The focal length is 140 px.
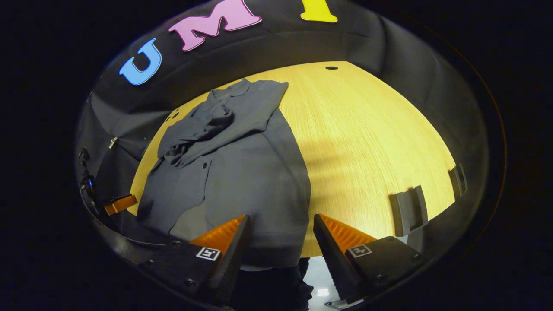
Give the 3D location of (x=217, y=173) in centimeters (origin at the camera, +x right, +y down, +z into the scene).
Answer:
(-11.0, 3.0, 23.9)

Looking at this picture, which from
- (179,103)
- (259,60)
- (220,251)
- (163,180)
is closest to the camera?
(220,251)

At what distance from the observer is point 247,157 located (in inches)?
9.47

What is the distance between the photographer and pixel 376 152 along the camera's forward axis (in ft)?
0.582

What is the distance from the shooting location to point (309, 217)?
0.513 ft

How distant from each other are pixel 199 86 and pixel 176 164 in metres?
0.569

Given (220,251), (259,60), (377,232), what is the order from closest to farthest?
(220,251) < (377,232) < (259,60)

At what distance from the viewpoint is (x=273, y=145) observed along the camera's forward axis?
9.34 inches

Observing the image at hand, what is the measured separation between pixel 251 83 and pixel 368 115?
45.5 centimetres

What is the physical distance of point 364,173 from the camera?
0.167 metres

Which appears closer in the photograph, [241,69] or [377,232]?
[377,232]

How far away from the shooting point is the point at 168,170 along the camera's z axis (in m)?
0.305

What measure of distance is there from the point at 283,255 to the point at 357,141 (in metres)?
0.218

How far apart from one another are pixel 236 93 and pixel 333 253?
570mm

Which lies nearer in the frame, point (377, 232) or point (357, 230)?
point (357, 230)

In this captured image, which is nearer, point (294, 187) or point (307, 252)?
point (307, 252)

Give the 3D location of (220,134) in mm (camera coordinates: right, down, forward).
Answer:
(-130, -64, 296)

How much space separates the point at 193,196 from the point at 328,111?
1.103 ft

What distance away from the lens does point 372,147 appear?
185 mm

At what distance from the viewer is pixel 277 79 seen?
1.480 feet

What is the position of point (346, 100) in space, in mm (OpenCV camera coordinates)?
(162, -156, 269)

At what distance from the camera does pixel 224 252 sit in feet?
0.226

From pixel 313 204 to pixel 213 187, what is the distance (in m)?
0.171
